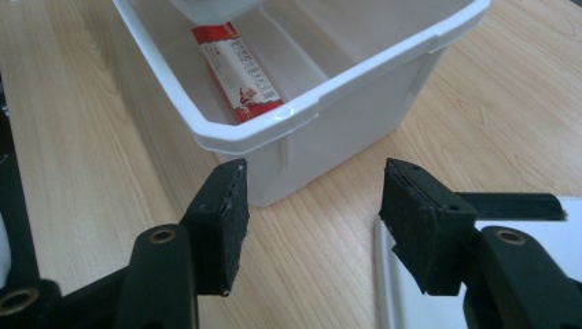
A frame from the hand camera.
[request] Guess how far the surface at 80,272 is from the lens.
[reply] The surface at 80,272 sits about 8.9 inches away.
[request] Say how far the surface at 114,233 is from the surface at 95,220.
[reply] I get 0.9 inches.
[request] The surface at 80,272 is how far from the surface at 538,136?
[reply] ~15.8 inches
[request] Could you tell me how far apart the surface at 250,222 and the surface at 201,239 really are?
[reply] It comes to 6.6 inches.
